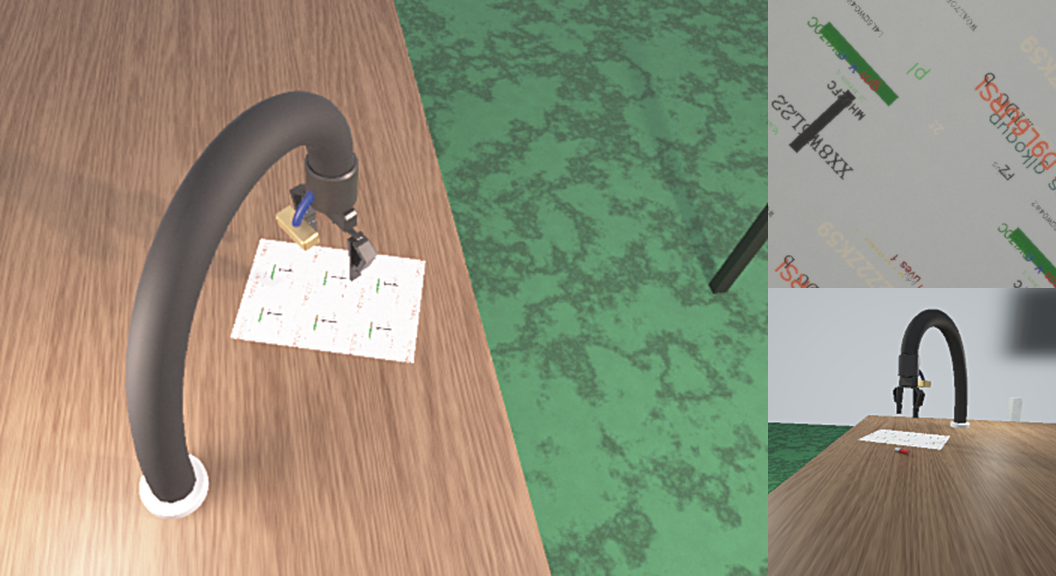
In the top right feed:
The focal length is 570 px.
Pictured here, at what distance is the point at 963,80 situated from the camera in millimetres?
187

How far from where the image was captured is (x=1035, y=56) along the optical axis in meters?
0.183

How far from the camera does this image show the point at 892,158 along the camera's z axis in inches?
7.57

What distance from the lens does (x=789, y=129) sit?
19.5 cm

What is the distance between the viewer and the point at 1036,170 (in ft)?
0.616

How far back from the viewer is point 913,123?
190 mm
